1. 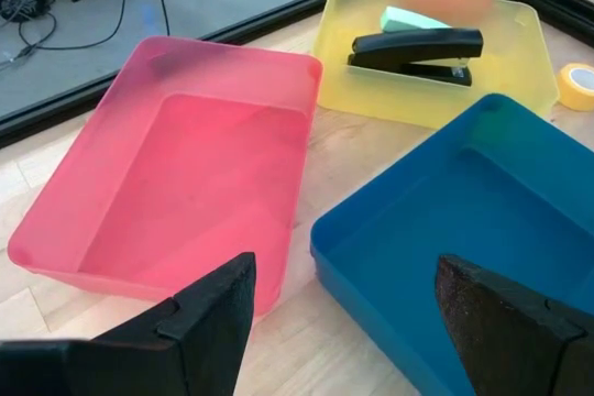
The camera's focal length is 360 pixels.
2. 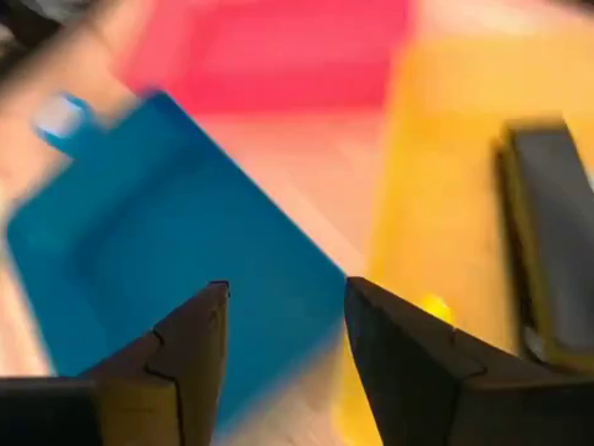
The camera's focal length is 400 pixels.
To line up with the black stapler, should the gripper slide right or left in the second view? right
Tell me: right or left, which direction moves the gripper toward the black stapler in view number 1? right
